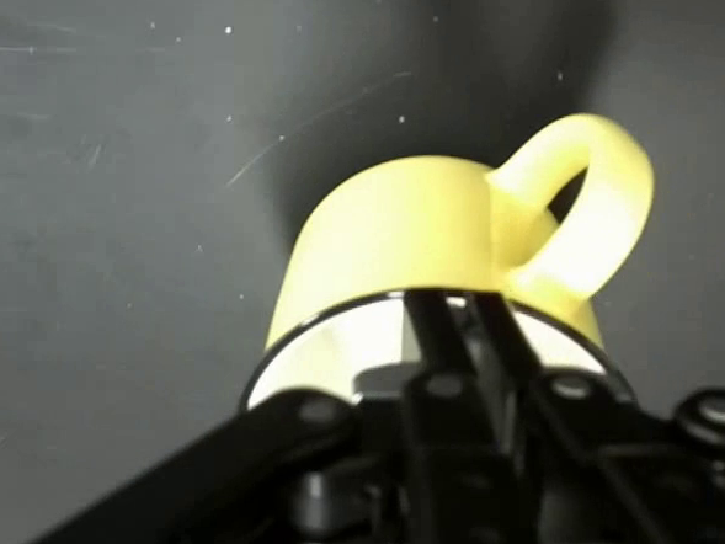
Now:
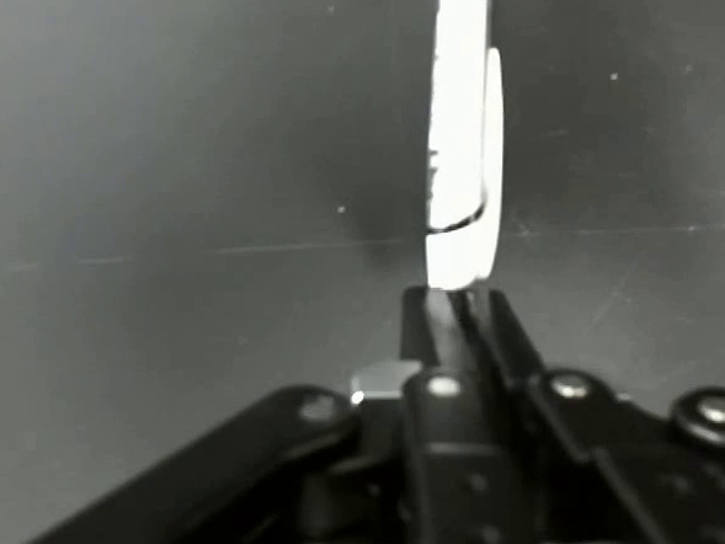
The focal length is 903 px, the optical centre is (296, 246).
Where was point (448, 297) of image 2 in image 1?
moved
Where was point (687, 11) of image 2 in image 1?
out of view
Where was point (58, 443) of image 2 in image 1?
out of view
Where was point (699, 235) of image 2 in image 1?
[39, 55]
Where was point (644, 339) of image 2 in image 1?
[16, 129]
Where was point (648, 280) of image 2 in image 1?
[8, 86]
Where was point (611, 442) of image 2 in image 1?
on the gripper
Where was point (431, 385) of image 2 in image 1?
on the gripper
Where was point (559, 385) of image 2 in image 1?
on the gripper
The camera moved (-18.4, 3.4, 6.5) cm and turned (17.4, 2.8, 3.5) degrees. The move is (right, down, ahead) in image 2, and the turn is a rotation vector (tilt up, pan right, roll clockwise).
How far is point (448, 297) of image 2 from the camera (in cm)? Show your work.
Same point in image 1: it moved, so can't triangulate
Depth by eye ~ 16.5 cm
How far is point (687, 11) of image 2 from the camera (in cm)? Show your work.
Same point in image 1: out of view, so can't triangulate
Depth by eye ~ 19.5 cm
